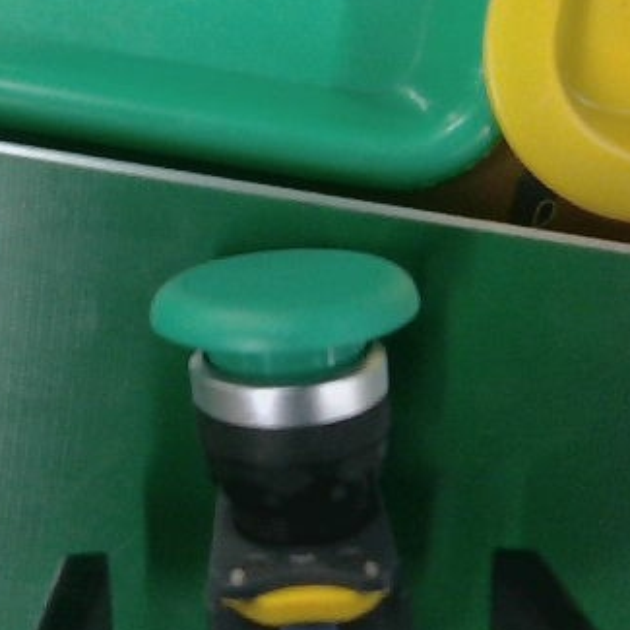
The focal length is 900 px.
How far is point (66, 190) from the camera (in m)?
0.152
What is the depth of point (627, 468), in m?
0.155
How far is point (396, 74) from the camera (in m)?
0.214
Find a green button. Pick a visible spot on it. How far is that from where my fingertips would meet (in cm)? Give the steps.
Where the fingertips would meet: pixel (296, 594), depth ≈ 16.0 cm
Green button: pixel (276, 316), depth ≈ 13.4 cm
Forward = object depth - fingertip depth = 13.4 - 16.0 = -2.6 cm
Right of the fingertips ≈ -0.5 cm
Down from the fingertips ≈ -5.1 cm
Distance = sqrt(forward^2 + right^2 + down^2) = sqrt((-2.6)^2 + (-0.5)^2 + (-5.1)^2) = 5.7 cm
